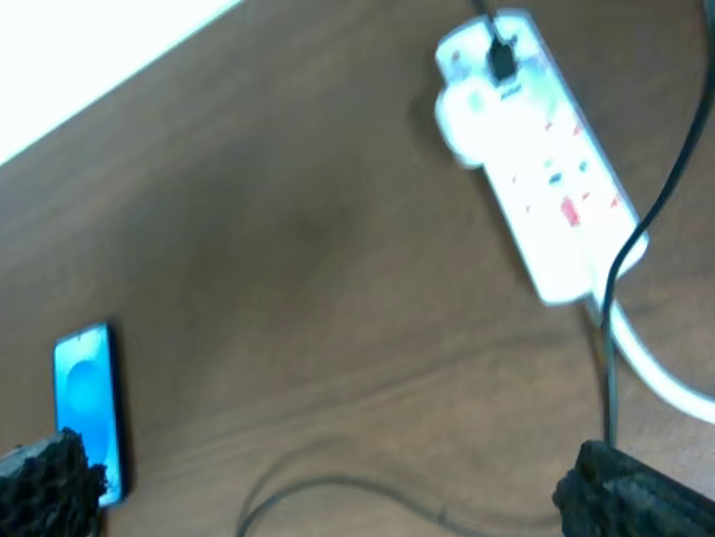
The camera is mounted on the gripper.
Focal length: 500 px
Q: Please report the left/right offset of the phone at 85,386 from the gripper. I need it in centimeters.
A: left 23.6 centimeters
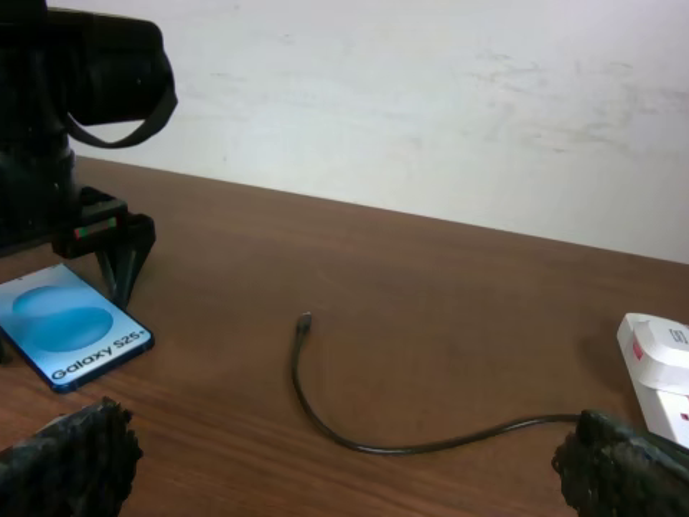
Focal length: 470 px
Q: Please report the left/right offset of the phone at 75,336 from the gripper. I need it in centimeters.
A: left 21.5 centimeters
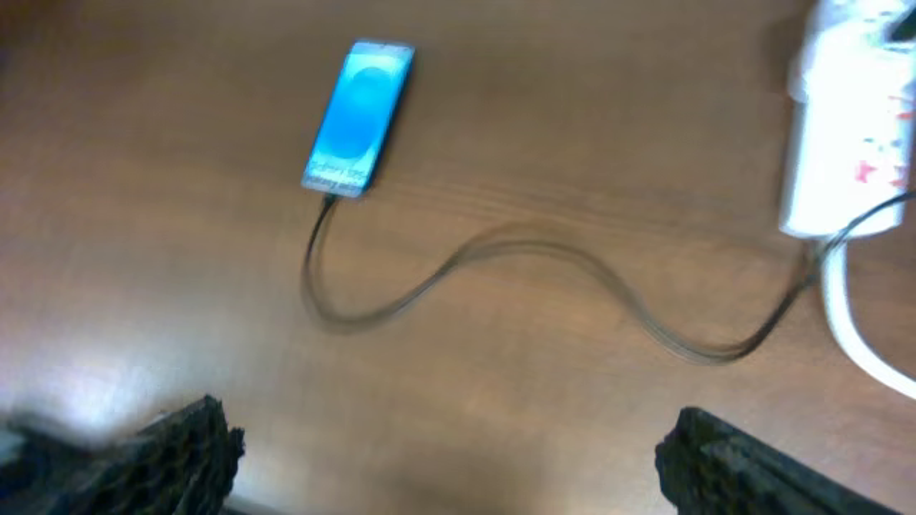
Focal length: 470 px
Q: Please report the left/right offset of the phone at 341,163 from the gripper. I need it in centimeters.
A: left 12.0 centimeters
